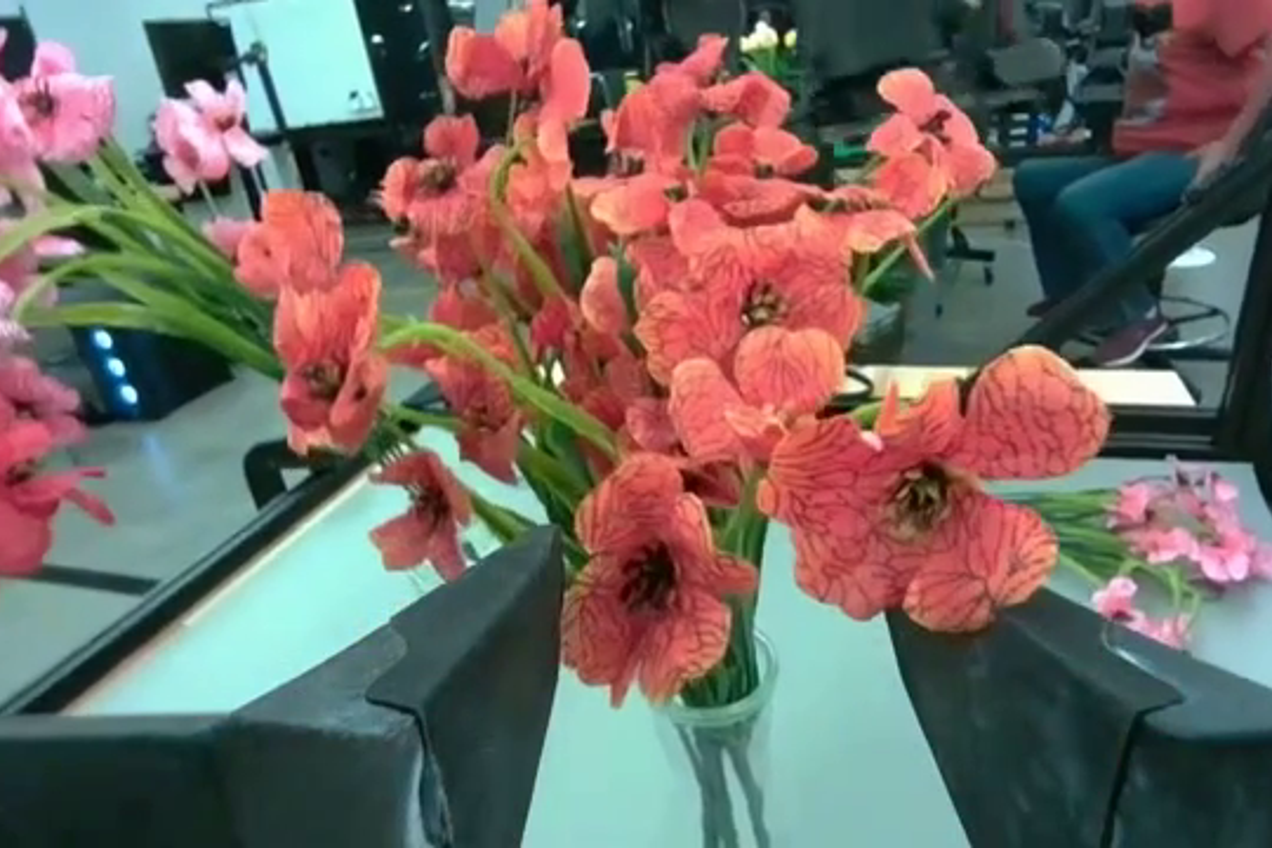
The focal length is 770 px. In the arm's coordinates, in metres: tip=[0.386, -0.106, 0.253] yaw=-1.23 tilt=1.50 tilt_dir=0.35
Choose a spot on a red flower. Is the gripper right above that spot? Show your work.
Red flower: at (910, 540)
Going straight down, the gripper lands: below the picture
Error right in the picture ≈ 0.021 m
Error up in the picture ≈ -0.016 m, ignoring height (the point only appears above the landing spot because of the viewpoint)
Picture right, in the arm's axes = (cos(yaw), sin(yaw)) = (cos(-1.23), sin(-1.23)) = (0.334, -0.942)
Picture up, in the arm's axes = (-sin(yaw), cos(yaw)) = (0.942, 0.334)
Move = error right × picture right + error up × picture up = 0.021 × (0.334, -0.942) + (-0.016) × (0.942, 0.334) = (-0.008, -0.025) m
New position = tip + move = (0.386, -0.106) + (-0.008, -0.025) = (0.378, -0.131) m
Length of the move = √((-0.008)² + (-0.025)²) = 0.026 m
Lined up (within 0.02 m)? 0.026 ≥ 0.02, so no
